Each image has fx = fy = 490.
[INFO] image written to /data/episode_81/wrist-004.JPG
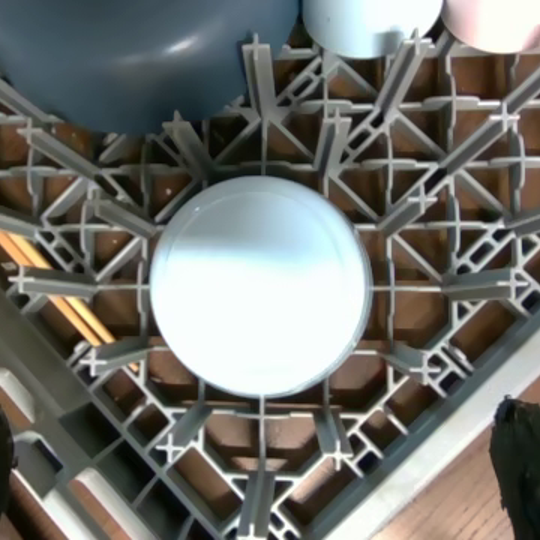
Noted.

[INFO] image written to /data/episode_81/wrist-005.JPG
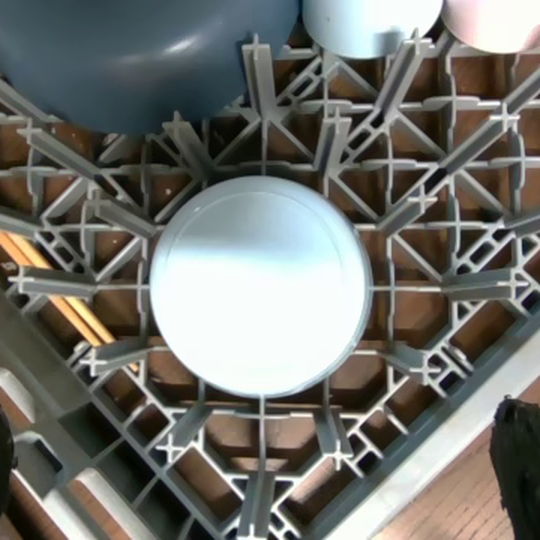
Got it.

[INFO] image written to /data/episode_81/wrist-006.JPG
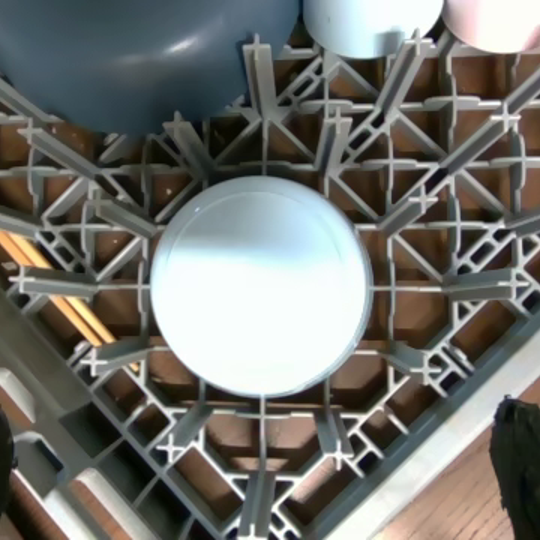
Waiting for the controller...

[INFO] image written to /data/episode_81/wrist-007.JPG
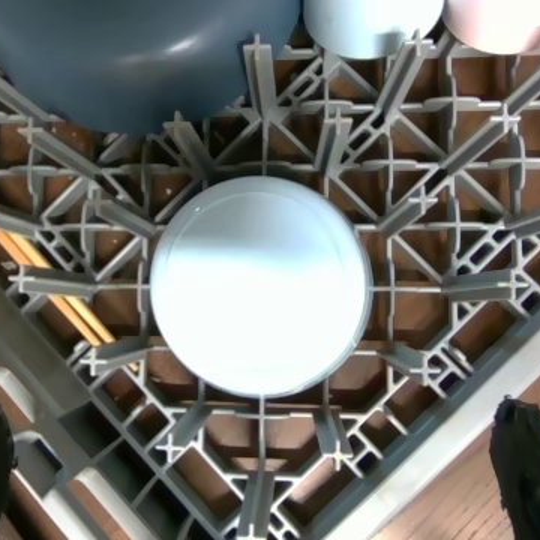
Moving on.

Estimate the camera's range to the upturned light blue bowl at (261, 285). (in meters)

0.219 m.

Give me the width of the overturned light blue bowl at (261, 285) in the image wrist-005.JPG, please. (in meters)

0.102 m.

